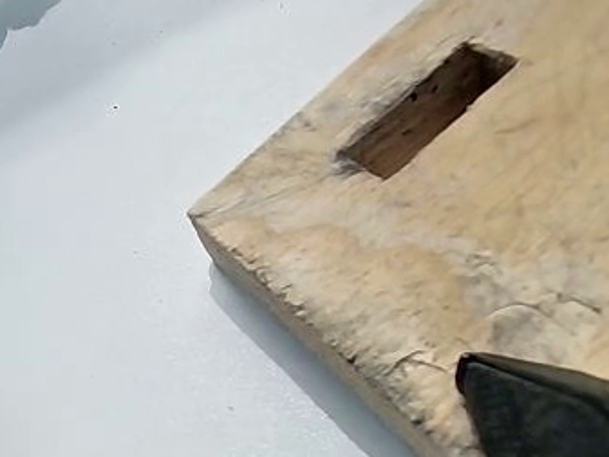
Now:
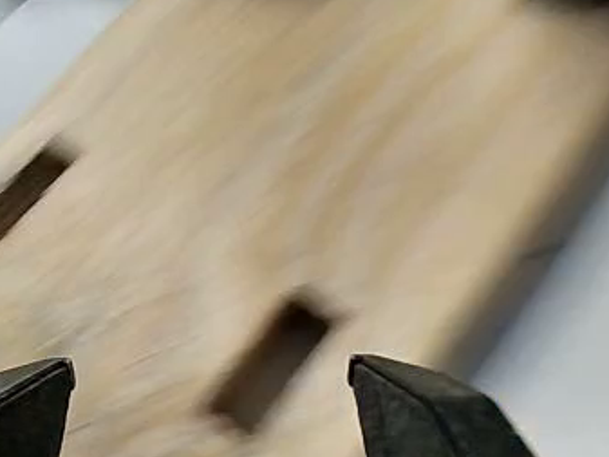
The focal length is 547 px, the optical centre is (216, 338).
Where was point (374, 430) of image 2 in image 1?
on the gripper
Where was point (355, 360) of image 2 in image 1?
on the gripper
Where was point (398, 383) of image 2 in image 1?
on the gripper
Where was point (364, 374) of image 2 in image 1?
on the gripper
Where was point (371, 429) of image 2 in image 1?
on the gripper
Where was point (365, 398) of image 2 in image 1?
on the gripper
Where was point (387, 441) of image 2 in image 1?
on the gripper
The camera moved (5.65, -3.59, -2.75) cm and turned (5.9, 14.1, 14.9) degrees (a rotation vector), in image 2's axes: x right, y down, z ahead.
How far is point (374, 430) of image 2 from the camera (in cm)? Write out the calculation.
Same point in image 1: it moves with the camera, so can't triangulate
Depth by eye: about 8.7 cm
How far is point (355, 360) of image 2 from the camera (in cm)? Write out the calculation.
Same point in image 1: it moves with the camera, so can't triangulate
Depth by eye: about 9.5 cm
